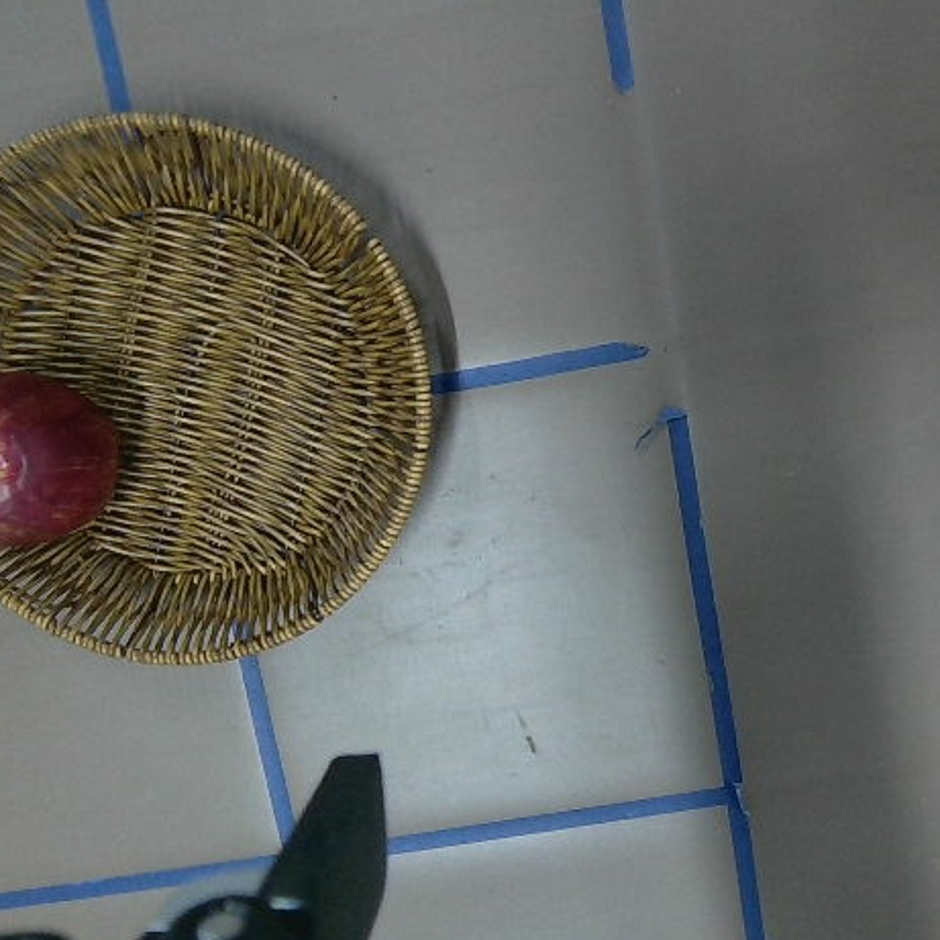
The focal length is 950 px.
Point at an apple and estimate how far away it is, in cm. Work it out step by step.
Position in the image: (19, 459)
Edge pixels: (17, 372), (17, 545)
Span in pixels = 545 - 372 = 173 px
Actual span ~ 7.5 cm
Depth = focal length * actual span / span in pixels = 950 * 7.5 / 173 = 41.2 cm
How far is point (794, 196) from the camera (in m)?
0.447
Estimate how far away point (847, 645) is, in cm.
48.4
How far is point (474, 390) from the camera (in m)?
0.465
